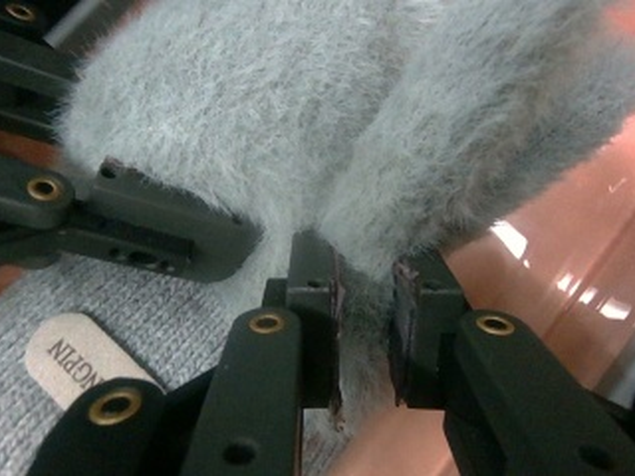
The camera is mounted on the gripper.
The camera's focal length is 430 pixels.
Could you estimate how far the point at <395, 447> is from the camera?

about 15.1 cm

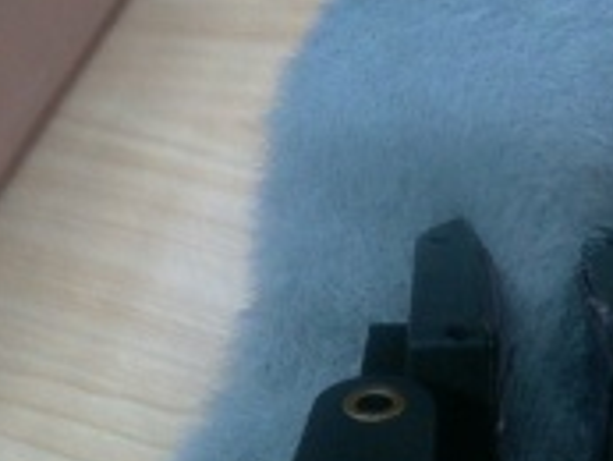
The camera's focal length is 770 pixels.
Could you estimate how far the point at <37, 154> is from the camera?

about 28.6 cm

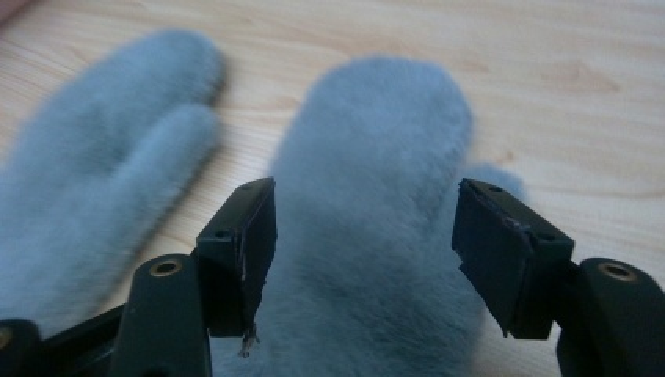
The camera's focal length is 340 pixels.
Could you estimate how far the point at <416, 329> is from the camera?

about 9.9 cm

